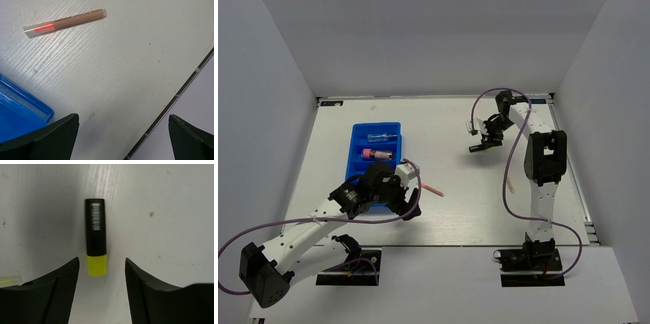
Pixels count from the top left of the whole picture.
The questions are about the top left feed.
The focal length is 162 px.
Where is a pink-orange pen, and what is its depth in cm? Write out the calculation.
Location: (66, 23)
Opposite edges: (24, 33), (106, 13)
Apparent size = sqrt((106 - 24)**2 + (33 - 13)**2) = 84 px
Physical size ~ 12.1 cm
Distance = focal length * physical size / apparent size = 162 * 12.1 / 84 = 23.3 cm
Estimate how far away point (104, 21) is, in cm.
25.4
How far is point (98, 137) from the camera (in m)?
0.272
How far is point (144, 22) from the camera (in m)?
0.273
